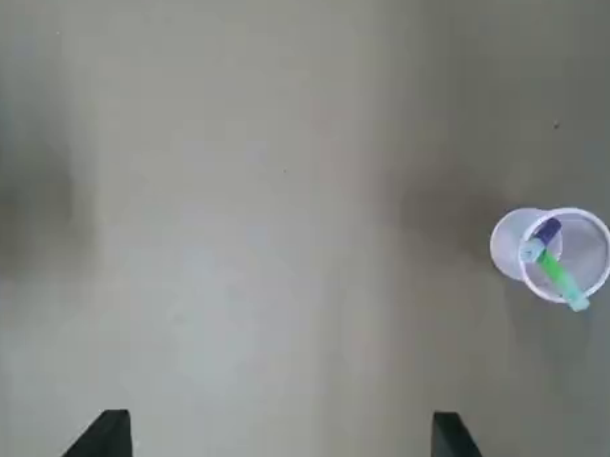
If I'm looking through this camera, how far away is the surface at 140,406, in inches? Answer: 23.8
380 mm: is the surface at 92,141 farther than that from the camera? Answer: Yep
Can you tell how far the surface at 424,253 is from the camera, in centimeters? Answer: 57.7
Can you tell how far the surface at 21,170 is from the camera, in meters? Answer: 0.582
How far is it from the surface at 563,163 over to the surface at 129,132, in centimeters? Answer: 48.2
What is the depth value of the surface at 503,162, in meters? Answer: 0.566
